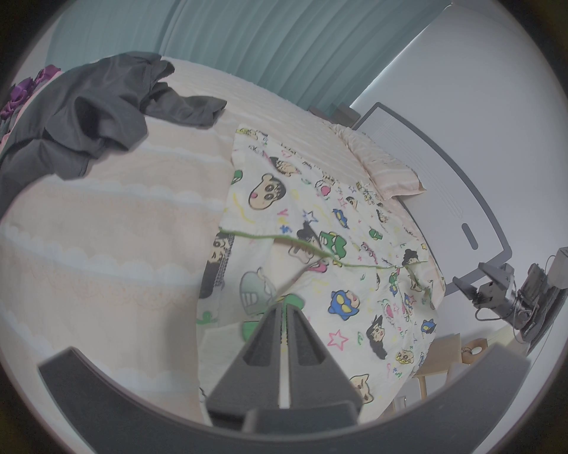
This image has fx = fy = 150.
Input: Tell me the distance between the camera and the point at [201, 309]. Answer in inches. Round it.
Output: 4 inches.
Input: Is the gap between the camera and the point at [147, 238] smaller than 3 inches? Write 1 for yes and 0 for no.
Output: 0
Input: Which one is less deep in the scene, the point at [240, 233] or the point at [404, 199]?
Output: The point at [240, 233].
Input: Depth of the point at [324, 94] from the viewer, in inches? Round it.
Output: 48 inches.
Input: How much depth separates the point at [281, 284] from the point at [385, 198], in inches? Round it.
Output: 19 inches.
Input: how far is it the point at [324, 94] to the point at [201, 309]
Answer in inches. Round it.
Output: 73 inches.
